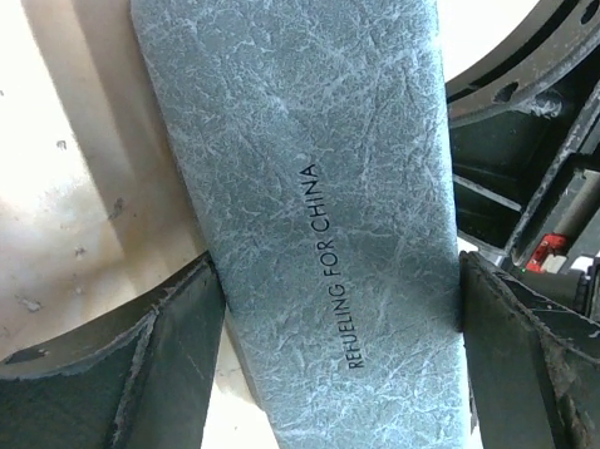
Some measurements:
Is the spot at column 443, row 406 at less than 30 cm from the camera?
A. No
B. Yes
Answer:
B
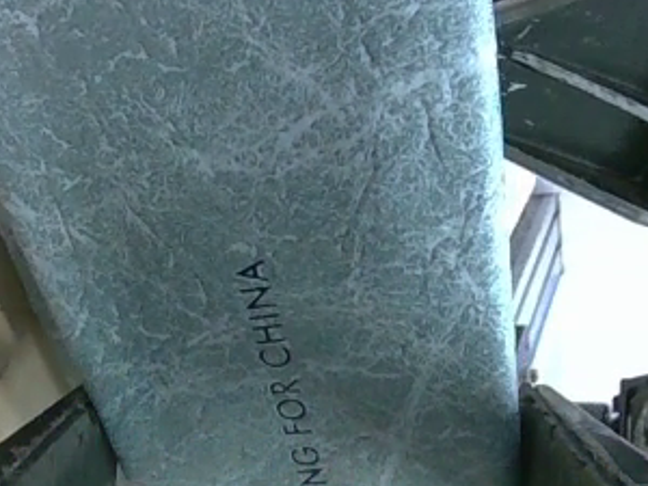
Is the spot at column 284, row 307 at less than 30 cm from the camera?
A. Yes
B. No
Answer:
A
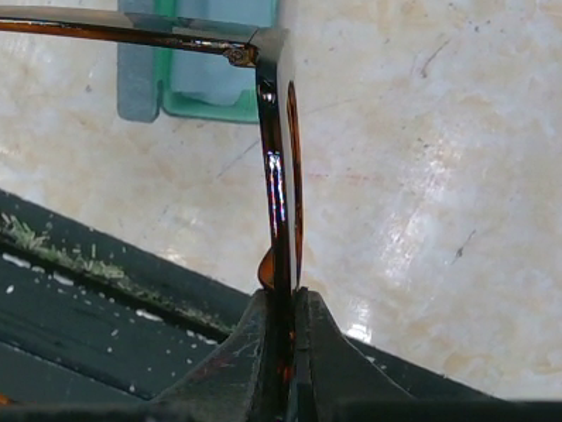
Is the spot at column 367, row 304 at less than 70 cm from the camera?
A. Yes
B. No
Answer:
A
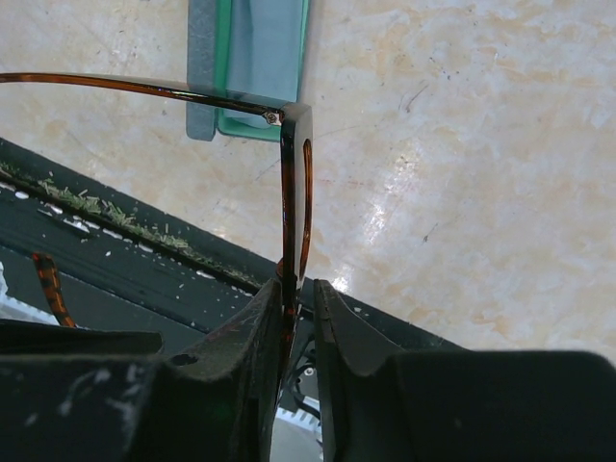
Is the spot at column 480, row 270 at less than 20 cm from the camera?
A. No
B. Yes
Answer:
A
